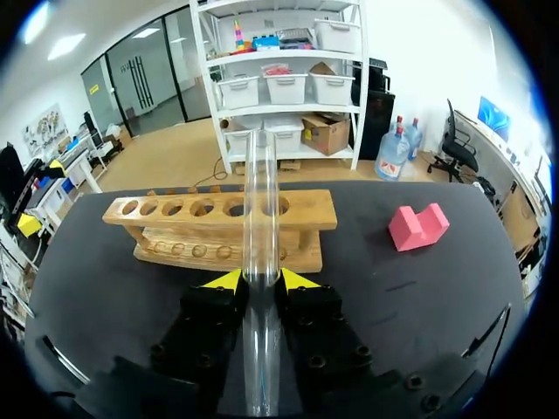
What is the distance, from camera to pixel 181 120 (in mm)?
2962

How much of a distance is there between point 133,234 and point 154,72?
363.2 centimetres

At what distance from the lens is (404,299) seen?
0.457 feet

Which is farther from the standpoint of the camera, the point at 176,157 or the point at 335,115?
the point at 176,157

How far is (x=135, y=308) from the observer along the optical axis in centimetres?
15.3

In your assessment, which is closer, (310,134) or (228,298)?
(228,298)

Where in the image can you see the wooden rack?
(217, 232)

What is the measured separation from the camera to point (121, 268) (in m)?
0.192

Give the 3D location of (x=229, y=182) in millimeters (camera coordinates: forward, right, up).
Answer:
(1585, -334, 186)

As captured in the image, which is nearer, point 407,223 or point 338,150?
point 407,223

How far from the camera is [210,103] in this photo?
1180 mm

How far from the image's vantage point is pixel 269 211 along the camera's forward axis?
0.354 feet

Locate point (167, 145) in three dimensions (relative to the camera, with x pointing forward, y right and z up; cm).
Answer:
(235.7, -148.6, 86.1)

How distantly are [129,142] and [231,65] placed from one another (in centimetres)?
288.4

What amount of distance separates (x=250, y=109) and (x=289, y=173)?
24.77 inches

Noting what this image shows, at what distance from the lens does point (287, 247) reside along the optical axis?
0.188 meters

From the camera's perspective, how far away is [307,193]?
0.144 meters

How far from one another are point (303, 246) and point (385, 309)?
0.381 ft
